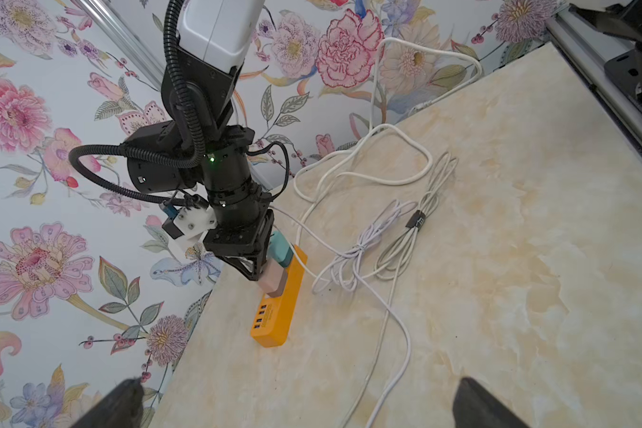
Advance the TCP 50 centimeters along its approach direction: would it remain short of the orange power strip seen at (277, 308)? Reply YES or NO. NO.
What lateral offset do the fingertips have to make up to be aligned with the orange power strip seen at (277, 308) in cm? 3.4 left
